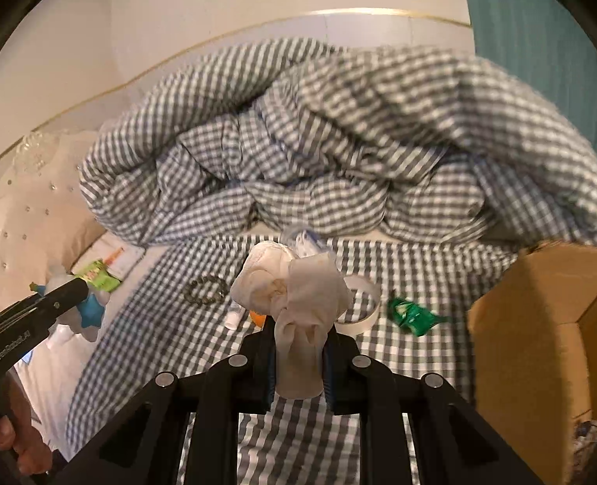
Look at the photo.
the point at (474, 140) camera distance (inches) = 10
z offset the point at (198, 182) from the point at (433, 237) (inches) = 5
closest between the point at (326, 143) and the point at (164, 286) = point at (326, 143)
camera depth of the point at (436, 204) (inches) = 13
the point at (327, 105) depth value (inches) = 12
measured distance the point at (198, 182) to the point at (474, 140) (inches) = 20
